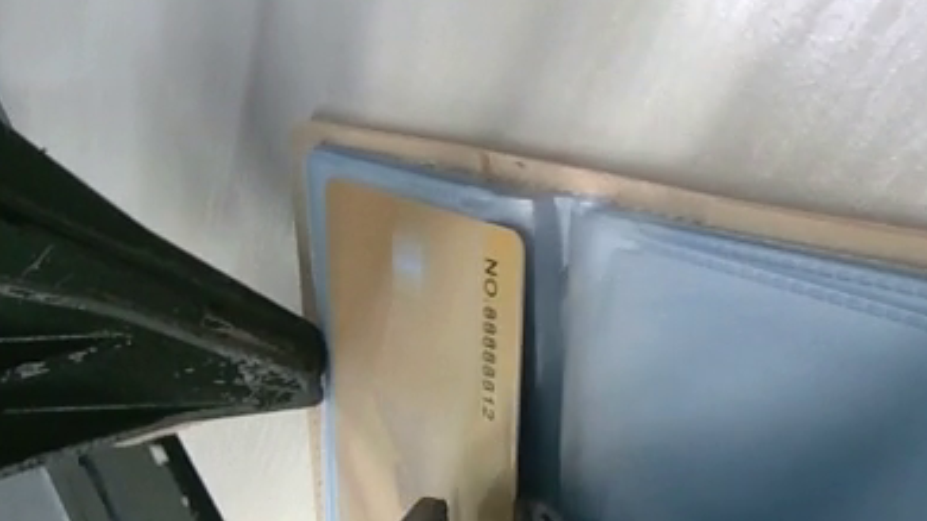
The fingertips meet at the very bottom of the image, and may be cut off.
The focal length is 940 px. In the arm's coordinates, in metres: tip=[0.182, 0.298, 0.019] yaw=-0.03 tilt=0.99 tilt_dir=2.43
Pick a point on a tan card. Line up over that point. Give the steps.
Tan card: pixel (424, 281)
Where the gripper would land: (492, 513)
Offset right in the picture: about -0.017 m
Offset up in the picture: about 0.036 m
Picture right, in the arm's axes = (cos(yaw), sin(yaw)) = (cos(-0.03), sin(-0.03)) = (1.000, -0.030)
Picture up, in the arm's axes = (-sin(yaw), cos(yaw)) = (0.030, 1.000)
Move = offset right * picture right + offset up * picture up = -0.017 * (1.000, -0.030) + 0.036 * (0.030, 1.000) = (-0.016, 0.037) m
Goal = tip + move = (0.182, 0.298) + (-0.016, 0.037) = (0.166, 0.335) m
Distance to move = sqrt((-0.016)^2 + 0.037^2) = 0.040 m
Lined up to begin with (within 0.02 m)? 0.040 >= 0.02, so no
